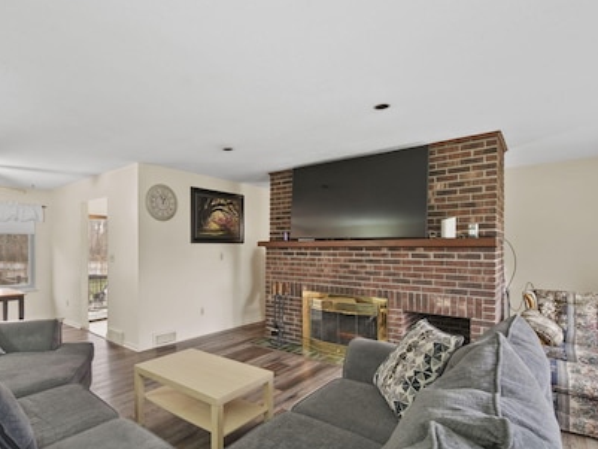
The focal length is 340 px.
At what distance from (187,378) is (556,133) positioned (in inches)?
136

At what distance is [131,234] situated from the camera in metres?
3.86

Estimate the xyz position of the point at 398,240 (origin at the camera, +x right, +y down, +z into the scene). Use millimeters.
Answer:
(911, 181, 3435)

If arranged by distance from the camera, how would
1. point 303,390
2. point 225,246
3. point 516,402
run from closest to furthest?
point 516,402 < point 303,390 < point 225,246

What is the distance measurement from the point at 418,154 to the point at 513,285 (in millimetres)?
2144

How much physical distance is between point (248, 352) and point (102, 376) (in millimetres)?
1515

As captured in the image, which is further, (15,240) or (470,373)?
(15,240)

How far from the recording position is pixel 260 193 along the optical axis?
5.55 meters

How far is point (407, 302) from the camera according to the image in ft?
11.3

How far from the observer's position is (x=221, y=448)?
1.72m

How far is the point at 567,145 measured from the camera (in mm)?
3575

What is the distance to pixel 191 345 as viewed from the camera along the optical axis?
3.97 m

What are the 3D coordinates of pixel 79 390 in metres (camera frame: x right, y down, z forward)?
(-1.22, 0.92, 1.69)

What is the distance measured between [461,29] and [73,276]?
216 inches

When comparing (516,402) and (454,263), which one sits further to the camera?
(454,263)

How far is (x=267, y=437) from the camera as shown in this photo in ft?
4.50

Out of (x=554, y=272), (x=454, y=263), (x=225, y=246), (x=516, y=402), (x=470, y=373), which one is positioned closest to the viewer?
(x=516, y=402)

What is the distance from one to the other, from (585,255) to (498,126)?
206cm

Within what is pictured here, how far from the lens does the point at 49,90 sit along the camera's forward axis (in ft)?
6.73

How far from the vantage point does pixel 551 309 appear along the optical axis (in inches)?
127

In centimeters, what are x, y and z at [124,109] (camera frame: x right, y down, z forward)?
(-127, -81, 240)

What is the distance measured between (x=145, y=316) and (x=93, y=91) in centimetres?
257

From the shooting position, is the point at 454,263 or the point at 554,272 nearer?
the point at 454,263
